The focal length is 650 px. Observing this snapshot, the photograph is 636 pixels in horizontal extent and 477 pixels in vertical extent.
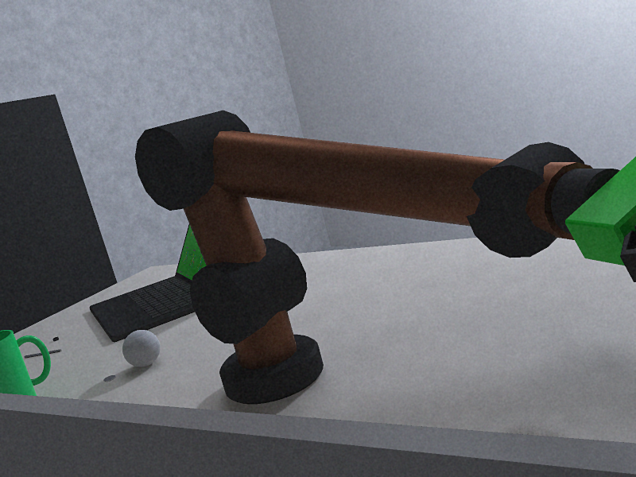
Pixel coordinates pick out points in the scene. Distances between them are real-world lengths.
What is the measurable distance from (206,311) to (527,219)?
0.390 m

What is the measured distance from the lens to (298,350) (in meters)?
0.830

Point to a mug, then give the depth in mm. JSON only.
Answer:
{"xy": [15, 365], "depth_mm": 939}

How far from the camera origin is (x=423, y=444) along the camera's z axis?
0.294 m

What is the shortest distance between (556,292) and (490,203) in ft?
0.940

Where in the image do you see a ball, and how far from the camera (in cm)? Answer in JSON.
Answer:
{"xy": [141, 348], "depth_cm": 98.3}

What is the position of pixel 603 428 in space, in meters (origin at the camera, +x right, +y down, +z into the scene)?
(0.251, 0.168, 0.576)

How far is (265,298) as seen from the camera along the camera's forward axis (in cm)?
77.0

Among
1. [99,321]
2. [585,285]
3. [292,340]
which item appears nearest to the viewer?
[292,340]

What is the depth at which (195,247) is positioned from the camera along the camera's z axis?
4.686 feet

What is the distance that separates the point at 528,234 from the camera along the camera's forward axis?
66.5cm

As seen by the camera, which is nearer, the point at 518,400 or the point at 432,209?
the point at 518,400

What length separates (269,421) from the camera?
35.1cm

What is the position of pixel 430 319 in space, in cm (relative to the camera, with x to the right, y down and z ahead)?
(15.8, 11.3, 91.5)

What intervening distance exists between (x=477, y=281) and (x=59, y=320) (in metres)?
0.913

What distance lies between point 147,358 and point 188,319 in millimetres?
207

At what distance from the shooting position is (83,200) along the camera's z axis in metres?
1.783

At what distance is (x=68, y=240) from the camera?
68.21 inches

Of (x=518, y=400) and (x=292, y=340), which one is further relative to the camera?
(x=292, y=340)
